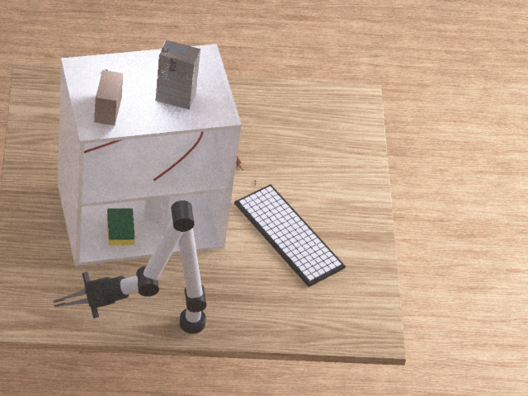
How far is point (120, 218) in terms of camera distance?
506.0cm

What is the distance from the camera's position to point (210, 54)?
4860mm

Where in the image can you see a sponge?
(120, 226)

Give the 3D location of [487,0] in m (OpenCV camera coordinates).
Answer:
(0.851, -0.751, 6.853)

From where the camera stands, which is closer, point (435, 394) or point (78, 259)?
point (78, 259)

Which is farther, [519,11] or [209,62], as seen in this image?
[519,11]

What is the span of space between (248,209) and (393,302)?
0.501 metres

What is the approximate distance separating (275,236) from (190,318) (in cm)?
41.1

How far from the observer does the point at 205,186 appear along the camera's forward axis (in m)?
4.880

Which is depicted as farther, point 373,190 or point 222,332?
point 373,190

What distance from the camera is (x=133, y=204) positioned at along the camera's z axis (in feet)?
16.865

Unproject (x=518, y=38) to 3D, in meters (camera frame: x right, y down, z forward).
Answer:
(0.950, -0.596, 6.732)

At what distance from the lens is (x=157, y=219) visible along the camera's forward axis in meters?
5.093

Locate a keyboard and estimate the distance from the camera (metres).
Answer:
(289, 235), 5.118 metres

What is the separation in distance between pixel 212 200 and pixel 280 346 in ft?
1.627

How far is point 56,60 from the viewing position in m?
6.405

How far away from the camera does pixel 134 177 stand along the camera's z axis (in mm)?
4875

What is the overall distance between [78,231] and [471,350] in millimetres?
1506

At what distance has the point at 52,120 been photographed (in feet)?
17.505
